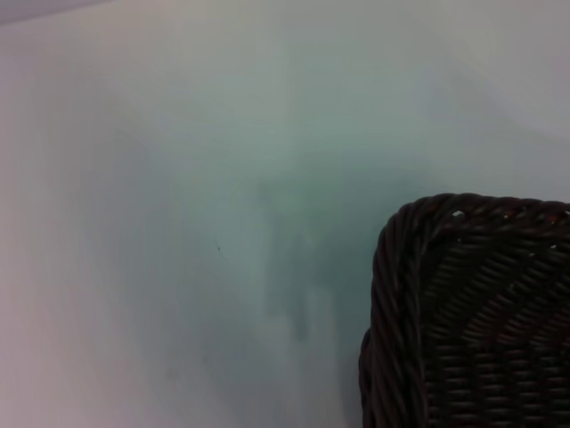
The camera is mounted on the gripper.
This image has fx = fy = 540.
Q1. Which one is less deep in the scene, the spot at pixel (x=480, y=387) or the spot at pixel (x=473, y=15)?
A1. The spot at pixel (x=480, y=387)

Q2. What distance is the spot at pixel (x=80, y=191) from the camera at?
A2. 291mm

Q3. Please report the distance between the lens and the spot at pixel (x=531, y=322).
A3. 277mm

Q4. Compute the depth of the spot at pixel (x=503, y=22) in camera coordinates.
A4. 416mm

Q5. please estimate depth for the spot at pixel (x=182, y=284)
A5. 279mm

Q6. I want to know how far the spot at pixel (x=45, y=44) is from the camera.
A6. 331mm

